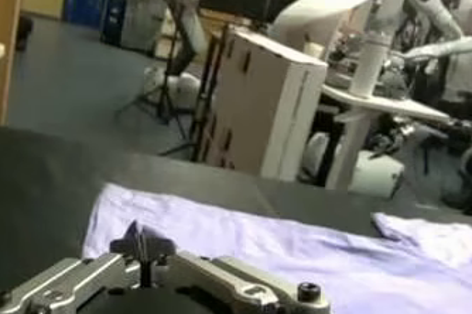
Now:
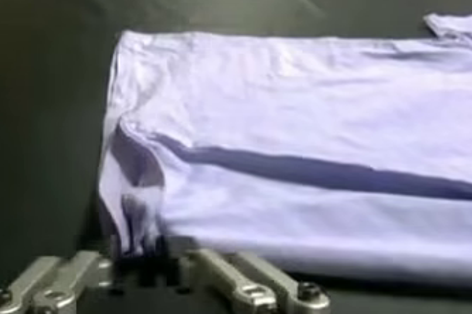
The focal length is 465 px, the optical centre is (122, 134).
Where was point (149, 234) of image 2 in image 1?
out of view
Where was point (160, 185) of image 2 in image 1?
out of view
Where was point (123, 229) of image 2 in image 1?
out of view
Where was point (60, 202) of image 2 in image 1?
out of view
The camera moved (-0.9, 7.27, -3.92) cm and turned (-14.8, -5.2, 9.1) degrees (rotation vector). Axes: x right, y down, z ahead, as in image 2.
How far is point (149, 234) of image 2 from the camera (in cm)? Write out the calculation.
In image 1: out of view, so can't triangulate
Depth ≈ 25.7 cm
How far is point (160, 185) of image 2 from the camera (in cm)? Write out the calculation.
In image 1: out of view, so can't triangulate
Depth ≈ 27.1 cm
